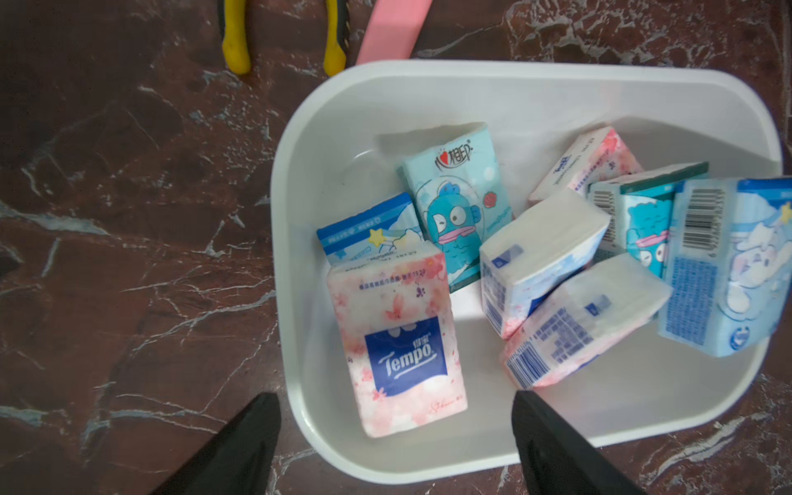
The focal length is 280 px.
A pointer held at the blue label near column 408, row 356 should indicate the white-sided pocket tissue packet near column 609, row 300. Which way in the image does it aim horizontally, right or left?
Right
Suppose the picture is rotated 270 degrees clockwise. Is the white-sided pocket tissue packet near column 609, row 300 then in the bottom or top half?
Top
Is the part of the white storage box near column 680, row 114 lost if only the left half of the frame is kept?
Yes
